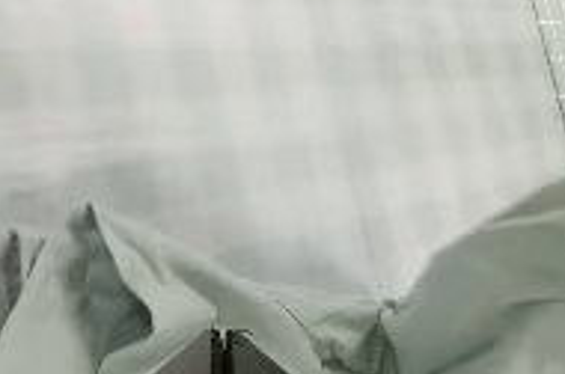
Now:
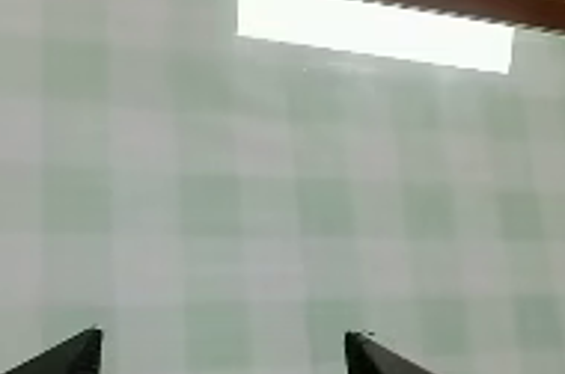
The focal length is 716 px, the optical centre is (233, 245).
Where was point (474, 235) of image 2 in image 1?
[154, 100]
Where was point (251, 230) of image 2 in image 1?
out of view
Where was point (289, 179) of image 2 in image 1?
out of view
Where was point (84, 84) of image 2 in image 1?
out of view
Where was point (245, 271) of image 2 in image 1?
out of view
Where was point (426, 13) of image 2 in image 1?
out of view
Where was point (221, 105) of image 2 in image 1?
out of view
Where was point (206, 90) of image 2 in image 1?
out of view
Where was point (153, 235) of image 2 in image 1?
out of view
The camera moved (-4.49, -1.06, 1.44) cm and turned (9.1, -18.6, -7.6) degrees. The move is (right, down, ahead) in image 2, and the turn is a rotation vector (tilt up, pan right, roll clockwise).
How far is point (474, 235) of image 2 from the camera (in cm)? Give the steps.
In image 1: (154, 100)
Lens distortion: small
Without the rotation = (154, 100) rotated by (-9.1, 18.6, 7.6) degrees = (401, 221)
Shift in x = 401 - 474 = -73 px
Pixels from centre = 401 - 233 = 168 px
Depth = (focal length * move right - pixels from centre * move ahead) / shift = (716 * (-4.49) - 168 * 1.44) / (-73) = (-3214.84 - 241.92) / (-73) = -3456.76 / (-73) = 47.4 cm
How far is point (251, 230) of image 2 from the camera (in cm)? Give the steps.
In image 1: out of view, so can't triangulate
Depth by eye ~ 42.0 cm
